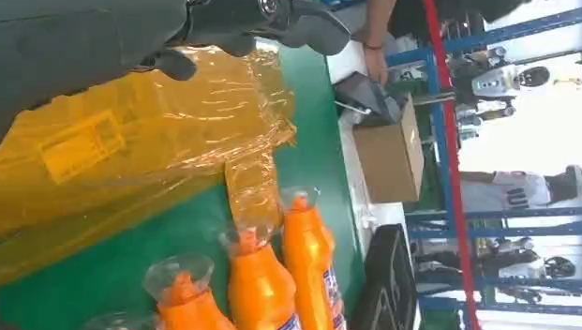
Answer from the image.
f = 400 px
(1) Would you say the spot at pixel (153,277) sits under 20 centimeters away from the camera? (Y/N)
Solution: N.
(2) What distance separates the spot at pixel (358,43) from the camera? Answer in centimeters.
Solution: 117.4 centimeters.
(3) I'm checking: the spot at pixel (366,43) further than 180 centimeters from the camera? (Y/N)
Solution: N.
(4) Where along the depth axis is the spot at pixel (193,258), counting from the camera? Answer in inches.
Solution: 16.0 inches.
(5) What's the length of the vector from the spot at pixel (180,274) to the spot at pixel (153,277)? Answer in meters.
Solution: 0.024 meters.
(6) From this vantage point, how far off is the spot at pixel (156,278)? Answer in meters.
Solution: 0.352 meters.
